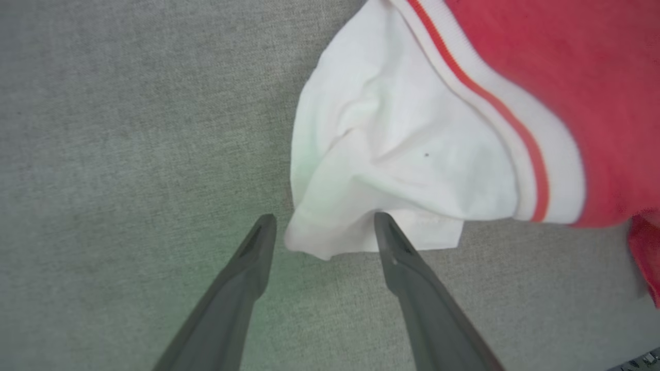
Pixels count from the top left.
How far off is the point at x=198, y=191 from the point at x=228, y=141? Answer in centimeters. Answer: 2.6 cm.
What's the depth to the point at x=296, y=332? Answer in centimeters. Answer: 12.4 cm.
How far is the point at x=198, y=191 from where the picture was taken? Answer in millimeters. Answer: 114 mm.
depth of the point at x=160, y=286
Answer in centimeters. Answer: 11.5 cm.
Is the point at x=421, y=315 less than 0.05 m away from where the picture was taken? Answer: No.
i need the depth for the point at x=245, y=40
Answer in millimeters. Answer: 114 mm.
